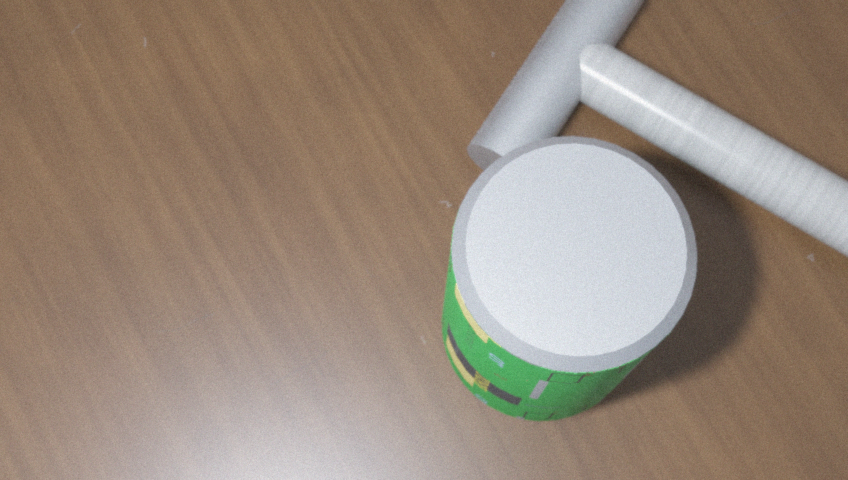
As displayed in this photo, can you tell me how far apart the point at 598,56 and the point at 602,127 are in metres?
0.032

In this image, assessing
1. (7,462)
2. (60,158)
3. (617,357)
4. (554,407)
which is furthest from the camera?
(60,158)

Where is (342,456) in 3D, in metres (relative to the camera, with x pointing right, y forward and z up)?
(-0.030, 0.445, -0.081)

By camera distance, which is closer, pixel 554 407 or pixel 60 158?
pixel 554 407

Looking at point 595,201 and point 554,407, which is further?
point 554,407

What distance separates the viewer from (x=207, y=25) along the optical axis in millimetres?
495

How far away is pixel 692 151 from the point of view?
46.1 cm

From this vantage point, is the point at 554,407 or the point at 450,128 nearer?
the point at 554,407

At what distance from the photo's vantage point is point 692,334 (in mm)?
460

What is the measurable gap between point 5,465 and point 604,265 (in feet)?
0.785

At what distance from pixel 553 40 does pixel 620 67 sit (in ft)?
0.093

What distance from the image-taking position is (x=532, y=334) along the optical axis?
1.138ft

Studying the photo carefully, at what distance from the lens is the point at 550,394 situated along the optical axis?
387 mm

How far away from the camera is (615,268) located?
35.3 centimetres

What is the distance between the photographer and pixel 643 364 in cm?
45.7

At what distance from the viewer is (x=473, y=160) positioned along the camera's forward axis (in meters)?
0.474

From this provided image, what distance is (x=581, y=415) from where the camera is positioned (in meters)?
0.451

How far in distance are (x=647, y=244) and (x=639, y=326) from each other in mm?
25

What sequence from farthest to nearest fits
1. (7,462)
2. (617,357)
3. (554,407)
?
(7,462) > (554,407) > (617,357)

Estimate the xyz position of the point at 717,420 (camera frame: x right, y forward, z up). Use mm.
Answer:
(111, 451, -68)

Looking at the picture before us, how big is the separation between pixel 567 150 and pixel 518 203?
0.023 metres

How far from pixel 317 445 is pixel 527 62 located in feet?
0.556

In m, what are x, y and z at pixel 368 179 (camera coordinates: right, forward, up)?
(-0.022, 0.476, 0.024)
